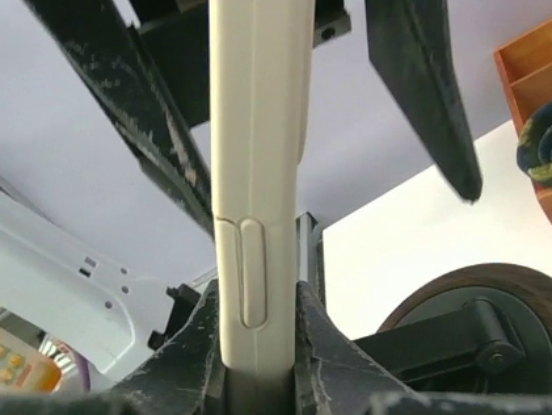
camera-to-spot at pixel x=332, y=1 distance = 219mm
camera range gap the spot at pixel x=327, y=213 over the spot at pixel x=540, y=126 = 279mm
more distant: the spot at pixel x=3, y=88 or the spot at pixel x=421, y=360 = The spot at pixel x=3, y=88
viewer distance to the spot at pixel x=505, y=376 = 173mm
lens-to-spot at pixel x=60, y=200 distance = 726mm
